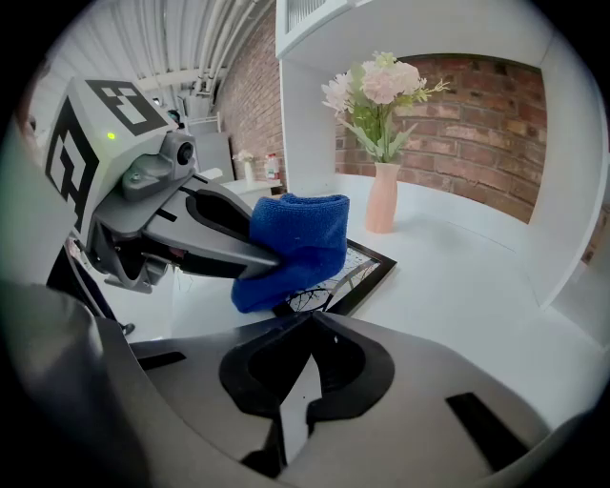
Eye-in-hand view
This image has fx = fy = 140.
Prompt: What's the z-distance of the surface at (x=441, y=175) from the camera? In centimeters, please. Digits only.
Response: 34.6

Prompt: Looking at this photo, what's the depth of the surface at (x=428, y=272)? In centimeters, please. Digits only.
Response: 17.0

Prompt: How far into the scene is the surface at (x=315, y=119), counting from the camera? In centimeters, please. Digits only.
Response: 43.0

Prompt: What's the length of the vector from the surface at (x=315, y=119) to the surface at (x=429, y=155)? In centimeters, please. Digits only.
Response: 41.4

